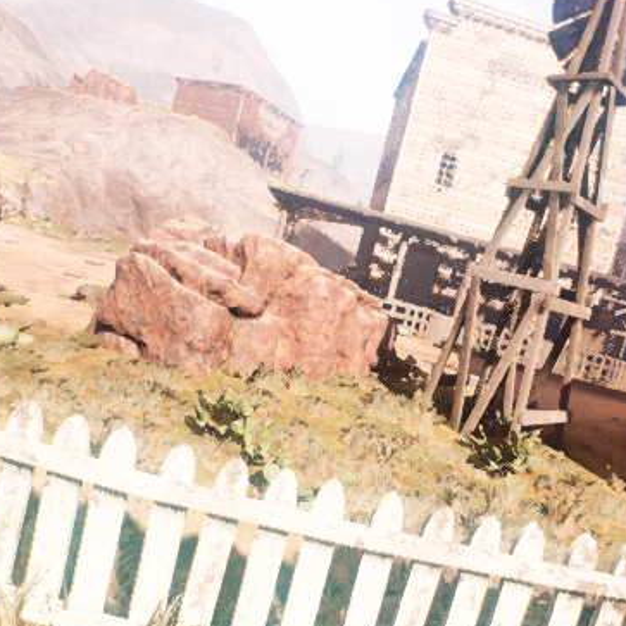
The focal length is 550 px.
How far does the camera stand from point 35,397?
5.41 meters

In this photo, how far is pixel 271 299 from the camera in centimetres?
882

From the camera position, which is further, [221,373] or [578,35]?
[578,35]

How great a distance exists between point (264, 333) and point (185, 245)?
69.5 inches

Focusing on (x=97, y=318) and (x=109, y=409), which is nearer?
(x=109, y=409)

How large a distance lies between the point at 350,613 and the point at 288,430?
134 inches

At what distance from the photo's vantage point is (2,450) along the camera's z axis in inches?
101

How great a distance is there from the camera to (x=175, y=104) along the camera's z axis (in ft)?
181

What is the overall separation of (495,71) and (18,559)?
2364 centimetres

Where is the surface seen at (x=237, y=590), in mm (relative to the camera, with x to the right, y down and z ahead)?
(-448, 1691, 3344)

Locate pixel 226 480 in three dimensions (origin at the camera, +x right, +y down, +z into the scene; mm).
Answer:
(-384, 770, 2545)

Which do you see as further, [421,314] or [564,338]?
[421,314]

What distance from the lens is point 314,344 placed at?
28.2 feet

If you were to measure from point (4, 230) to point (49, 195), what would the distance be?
29.8 feet

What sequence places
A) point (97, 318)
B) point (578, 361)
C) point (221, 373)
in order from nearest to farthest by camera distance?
point (221, 373) < point (97, 318) < point (578, 361)

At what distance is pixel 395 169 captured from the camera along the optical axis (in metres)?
22.4

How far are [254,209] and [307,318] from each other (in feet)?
92.1

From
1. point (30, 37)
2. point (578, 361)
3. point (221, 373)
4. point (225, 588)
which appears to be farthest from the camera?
point (30, 37)

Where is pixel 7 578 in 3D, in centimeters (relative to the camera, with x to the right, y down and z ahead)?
(-145, 128, 275)

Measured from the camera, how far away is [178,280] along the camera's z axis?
784cm

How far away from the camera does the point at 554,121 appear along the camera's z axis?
795 cm

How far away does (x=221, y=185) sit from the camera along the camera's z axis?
34.9 meters

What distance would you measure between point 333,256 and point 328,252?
0.47 metres
